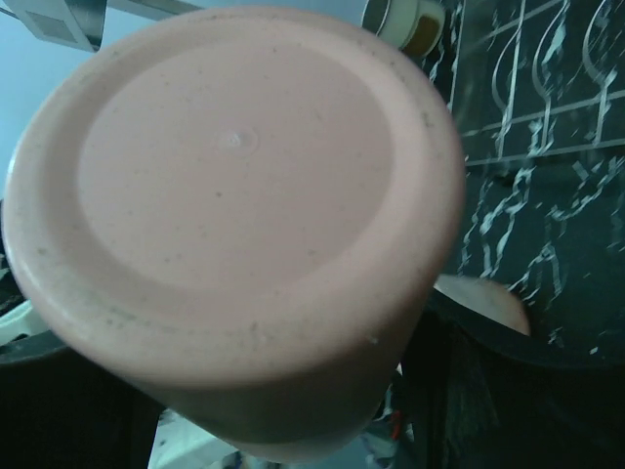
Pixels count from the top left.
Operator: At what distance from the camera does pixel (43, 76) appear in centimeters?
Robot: 56 cm
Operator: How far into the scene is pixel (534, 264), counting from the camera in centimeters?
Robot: 32 cm
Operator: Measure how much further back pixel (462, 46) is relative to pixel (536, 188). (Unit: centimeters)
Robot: 11 cm
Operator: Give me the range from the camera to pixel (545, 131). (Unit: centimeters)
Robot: 32 cm
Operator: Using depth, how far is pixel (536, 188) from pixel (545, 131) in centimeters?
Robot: 5 cm
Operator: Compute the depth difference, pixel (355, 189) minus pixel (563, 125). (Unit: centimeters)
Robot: -24 cm
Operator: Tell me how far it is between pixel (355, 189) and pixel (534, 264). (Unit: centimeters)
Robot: 31 cm
